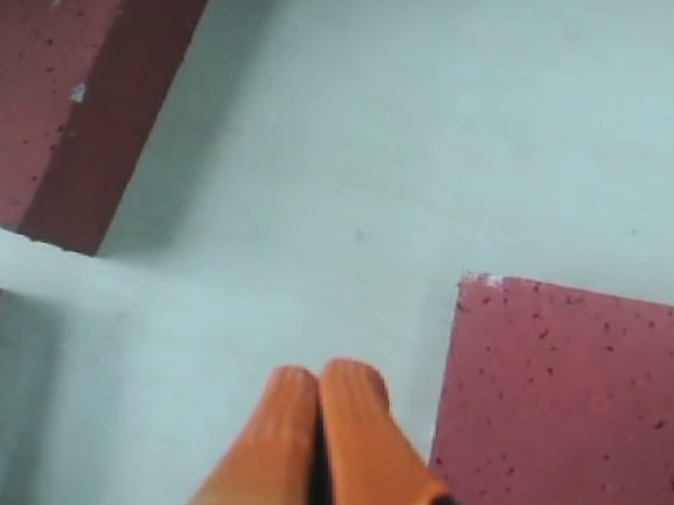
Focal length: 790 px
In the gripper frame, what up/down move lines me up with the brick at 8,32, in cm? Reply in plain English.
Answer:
It's 3.8 cm up in the gripper's frame.
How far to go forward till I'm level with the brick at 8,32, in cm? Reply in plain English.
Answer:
15.0 cm from the fingertips.
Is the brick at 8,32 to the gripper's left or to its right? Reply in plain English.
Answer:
The answer is left.
